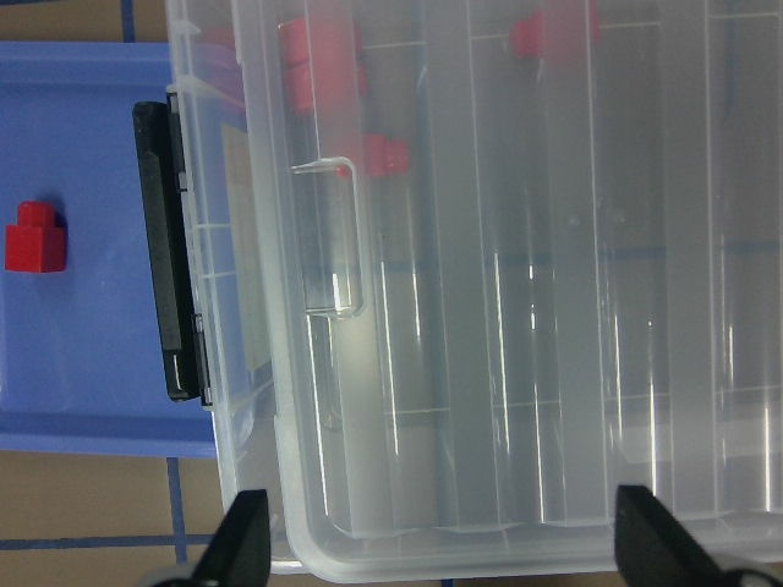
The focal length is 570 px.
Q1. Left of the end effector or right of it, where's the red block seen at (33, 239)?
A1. Left.

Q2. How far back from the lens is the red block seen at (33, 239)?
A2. 45.1 cm.

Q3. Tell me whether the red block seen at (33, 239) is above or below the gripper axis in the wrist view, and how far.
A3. Up 6.9 cm.

